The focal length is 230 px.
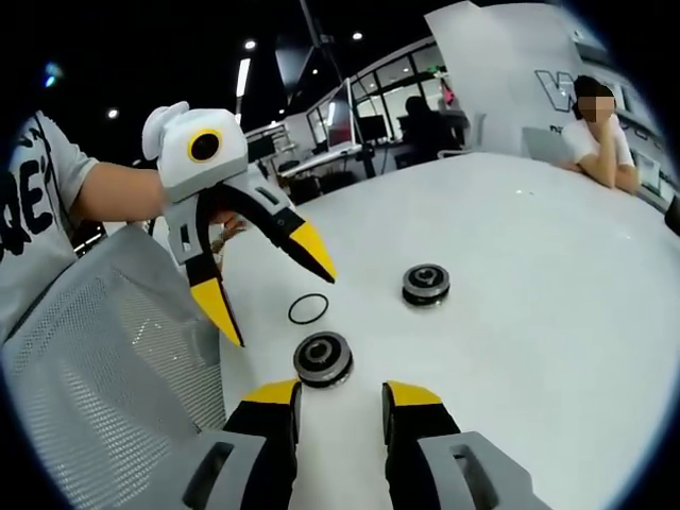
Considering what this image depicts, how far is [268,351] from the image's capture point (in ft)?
0.607

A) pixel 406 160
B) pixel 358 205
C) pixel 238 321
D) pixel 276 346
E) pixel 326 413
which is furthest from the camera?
pixel 406 160

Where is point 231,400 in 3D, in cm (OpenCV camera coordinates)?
(-9.1, 10.6, 14.6)

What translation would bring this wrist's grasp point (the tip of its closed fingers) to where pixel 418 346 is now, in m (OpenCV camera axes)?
(0.051, -0.006, 0.026)

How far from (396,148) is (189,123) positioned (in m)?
2.192

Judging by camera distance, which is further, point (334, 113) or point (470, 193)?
point (334, 113)

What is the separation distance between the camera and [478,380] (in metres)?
0.113

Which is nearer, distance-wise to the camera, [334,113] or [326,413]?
[326,413]

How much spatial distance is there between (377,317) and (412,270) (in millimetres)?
53

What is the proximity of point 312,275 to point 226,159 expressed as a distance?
16.7 centimetres

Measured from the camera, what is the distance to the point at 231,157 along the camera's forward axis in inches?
5.78

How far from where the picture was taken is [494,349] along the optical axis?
0.127m

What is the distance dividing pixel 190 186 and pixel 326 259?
0.125 meters

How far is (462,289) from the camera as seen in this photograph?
18.5cm

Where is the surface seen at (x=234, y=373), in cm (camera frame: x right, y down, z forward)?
(-9.6, 9.2, 17.0)

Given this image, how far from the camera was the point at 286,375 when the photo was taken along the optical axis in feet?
0.522

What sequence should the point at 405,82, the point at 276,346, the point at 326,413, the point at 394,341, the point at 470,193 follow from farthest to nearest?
1. the point at 405,82
2. the point at 470,193
3. the point at 276,346
4. the point at 394,341
5. the point at 326,413

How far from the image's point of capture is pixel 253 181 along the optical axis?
0.572ft

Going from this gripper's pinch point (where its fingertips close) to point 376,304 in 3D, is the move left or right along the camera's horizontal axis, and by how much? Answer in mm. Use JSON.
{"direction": "right", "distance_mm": 27}

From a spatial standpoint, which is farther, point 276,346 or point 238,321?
point 238,321

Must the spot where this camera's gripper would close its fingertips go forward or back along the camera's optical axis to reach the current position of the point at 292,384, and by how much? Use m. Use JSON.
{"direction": "back", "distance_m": 0.025}

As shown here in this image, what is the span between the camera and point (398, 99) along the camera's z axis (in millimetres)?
3057

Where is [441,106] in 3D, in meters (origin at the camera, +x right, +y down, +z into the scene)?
(1.144, -1.893, 1.903)

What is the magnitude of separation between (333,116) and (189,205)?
2.662ft

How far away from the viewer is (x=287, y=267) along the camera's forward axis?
31.0 centimetres

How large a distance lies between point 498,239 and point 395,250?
0.136 metres

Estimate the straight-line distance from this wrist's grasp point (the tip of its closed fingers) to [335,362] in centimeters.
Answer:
1.6
